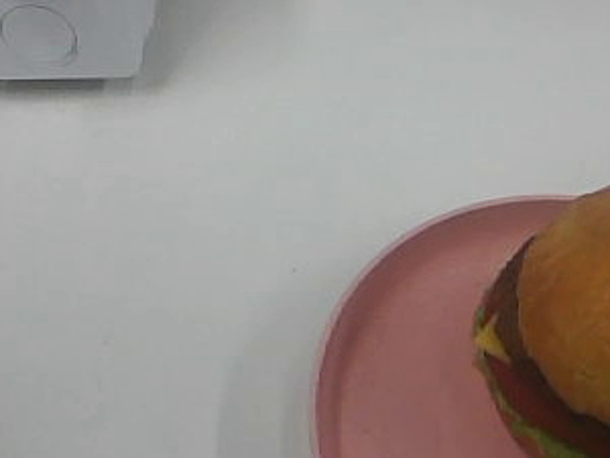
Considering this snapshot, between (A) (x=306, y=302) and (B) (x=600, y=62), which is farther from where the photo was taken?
(B) (x=600, y=62)

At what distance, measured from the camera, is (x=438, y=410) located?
0.385 meters

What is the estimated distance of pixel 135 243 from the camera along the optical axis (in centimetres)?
45.8

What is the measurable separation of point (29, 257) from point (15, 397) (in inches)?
2.88

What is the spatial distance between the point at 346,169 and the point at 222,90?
0.088m

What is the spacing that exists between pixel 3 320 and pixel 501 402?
0.209 meters

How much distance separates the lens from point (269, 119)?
20.10 inches

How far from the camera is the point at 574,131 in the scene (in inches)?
19.66

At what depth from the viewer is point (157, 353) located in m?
0.417

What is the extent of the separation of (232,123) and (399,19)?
12.2 cm

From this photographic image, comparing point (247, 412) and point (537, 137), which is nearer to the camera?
point (247, 412)

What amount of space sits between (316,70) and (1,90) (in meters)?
0.165

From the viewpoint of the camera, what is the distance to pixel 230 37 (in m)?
0.557

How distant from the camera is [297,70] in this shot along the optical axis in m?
0.537

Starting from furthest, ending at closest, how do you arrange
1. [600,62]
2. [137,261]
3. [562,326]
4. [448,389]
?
[600,62], [137,261], [448,389], [562,326]

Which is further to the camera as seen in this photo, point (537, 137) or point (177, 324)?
point (537, 137)

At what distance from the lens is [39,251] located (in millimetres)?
457

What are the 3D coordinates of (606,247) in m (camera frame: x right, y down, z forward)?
(0.099, 0.006, 0.333)

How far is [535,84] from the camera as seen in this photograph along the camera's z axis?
523 millimetres

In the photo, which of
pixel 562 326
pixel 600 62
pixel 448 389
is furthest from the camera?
pixel 600 62

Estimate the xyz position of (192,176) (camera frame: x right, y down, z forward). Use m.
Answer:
(-0.054, -0.025, 0.485)

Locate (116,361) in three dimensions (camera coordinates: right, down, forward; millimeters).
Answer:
(-76, 53, 415)

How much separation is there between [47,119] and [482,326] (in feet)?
0.853
